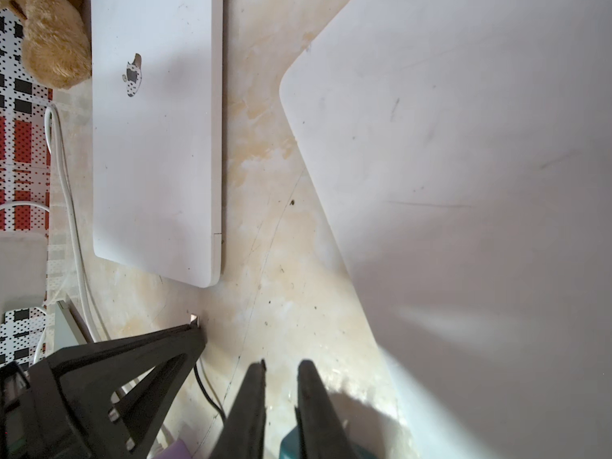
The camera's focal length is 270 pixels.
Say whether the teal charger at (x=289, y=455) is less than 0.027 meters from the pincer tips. No
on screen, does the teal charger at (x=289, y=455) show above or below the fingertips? Below
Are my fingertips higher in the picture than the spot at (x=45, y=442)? Yes
